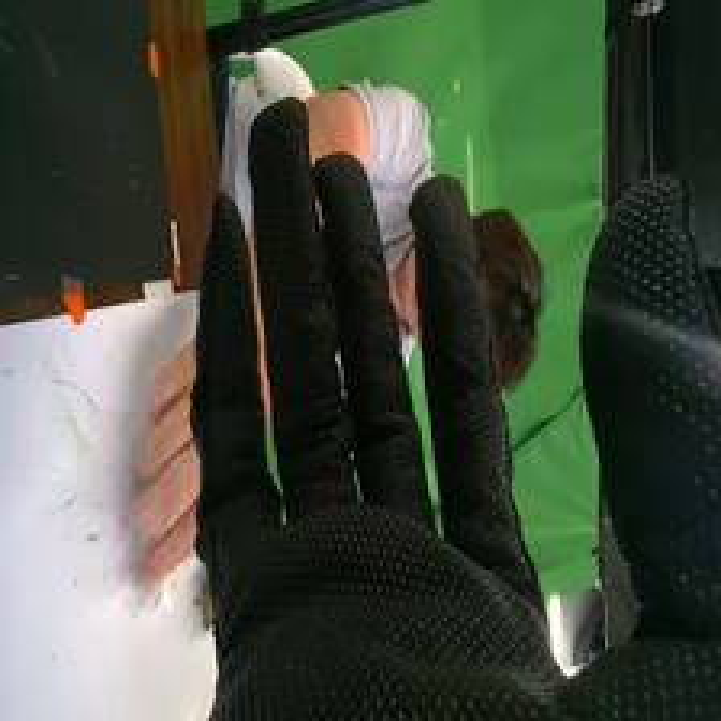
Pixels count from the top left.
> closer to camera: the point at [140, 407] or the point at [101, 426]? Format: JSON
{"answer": "point at [101, 426]"}
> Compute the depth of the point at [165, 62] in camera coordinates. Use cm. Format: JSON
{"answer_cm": 35.0}
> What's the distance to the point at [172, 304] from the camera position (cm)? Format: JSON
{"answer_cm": 33.4}
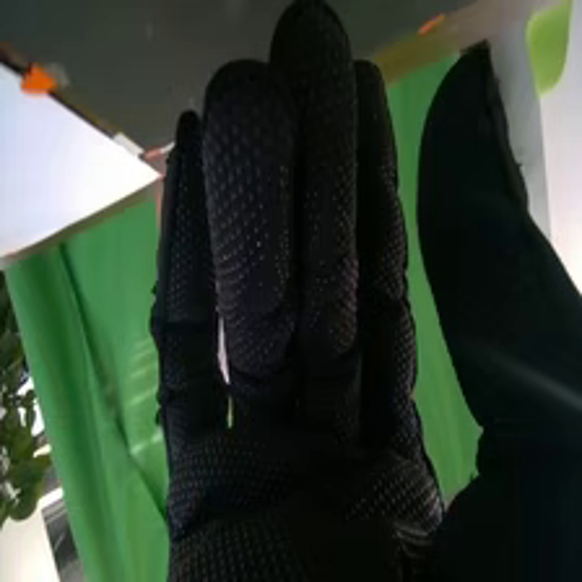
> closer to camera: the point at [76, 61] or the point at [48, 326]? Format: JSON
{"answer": "point at [76, 61]"}
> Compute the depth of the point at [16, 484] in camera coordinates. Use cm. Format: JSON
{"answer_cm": 188.6}
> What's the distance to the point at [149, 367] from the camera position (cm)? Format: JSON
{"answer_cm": 121.2}
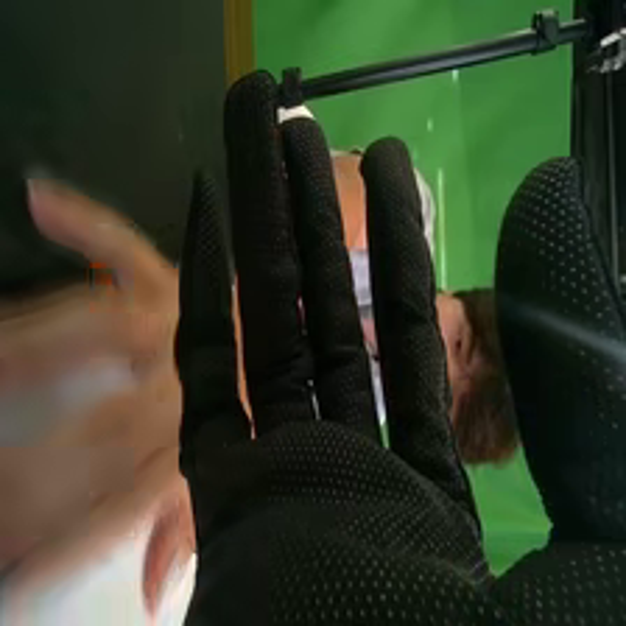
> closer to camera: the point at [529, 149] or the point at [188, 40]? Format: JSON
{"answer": "point at [188, 40]"}
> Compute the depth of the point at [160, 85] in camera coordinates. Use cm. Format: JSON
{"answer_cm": 24.7}
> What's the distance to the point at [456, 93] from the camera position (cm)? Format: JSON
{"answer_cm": 133.0}
